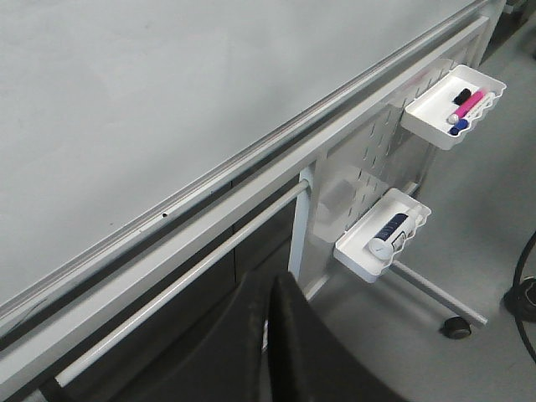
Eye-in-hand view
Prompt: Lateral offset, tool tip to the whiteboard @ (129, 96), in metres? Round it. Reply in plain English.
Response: The sideways correction needed to align the end effector with the whiteboard @ (129, 96) is 0.07 m to the left.

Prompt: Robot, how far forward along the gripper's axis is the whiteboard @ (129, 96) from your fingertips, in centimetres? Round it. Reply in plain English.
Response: To be level with the whiteboard @ (129, 96), the gripper must still advance 12 cm.

